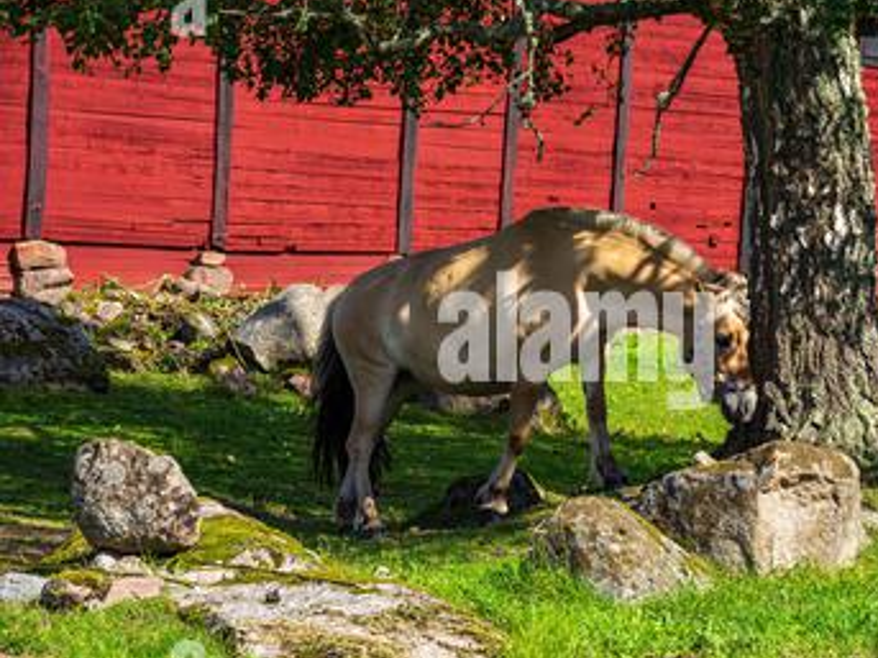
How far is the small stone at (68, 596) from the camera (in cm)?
860.2
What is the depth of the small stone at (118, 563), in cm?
946.1
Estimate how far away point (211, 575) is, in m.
9.156
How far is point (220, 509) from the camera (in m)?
10.758
